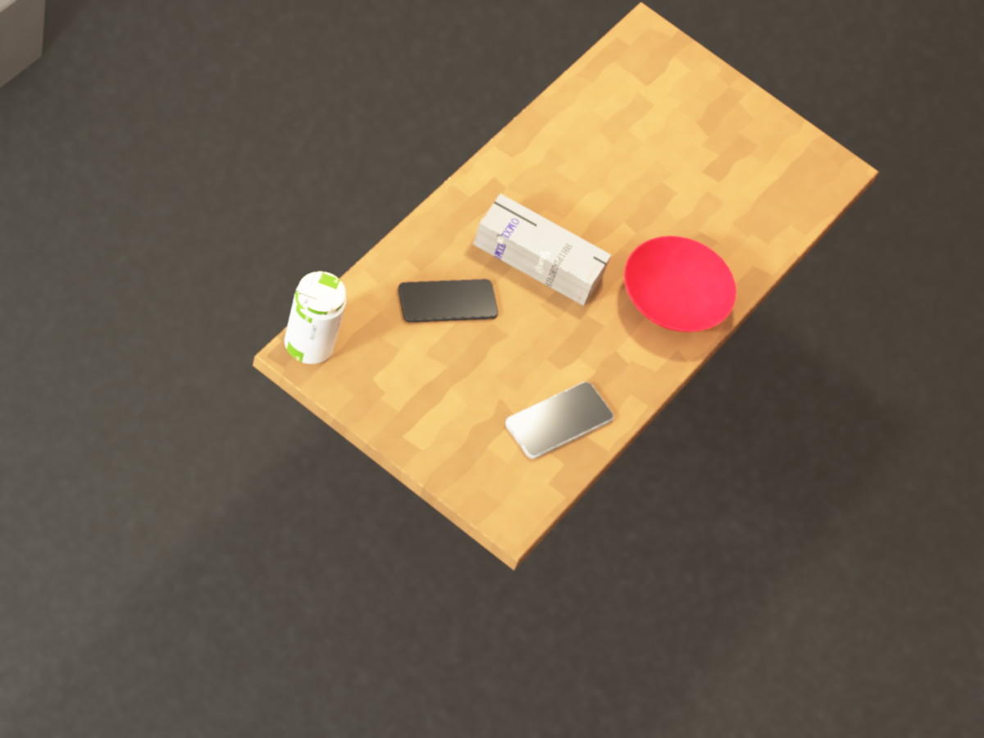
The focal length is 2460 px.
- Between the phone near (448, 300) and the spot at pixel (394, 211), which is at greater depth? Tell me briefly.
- Probably the spot at pixel (394, 211).
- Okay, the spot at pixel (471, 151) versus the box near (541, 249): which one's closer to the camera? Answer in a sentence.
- The box near (541, 249) is in front.
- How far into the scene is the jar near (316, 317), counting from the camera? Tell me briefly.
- 356 cm.
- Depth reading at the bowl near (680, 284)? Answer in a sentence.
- The depth is 388 cm.
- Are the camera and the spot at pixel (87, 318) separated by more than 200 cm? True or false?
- True
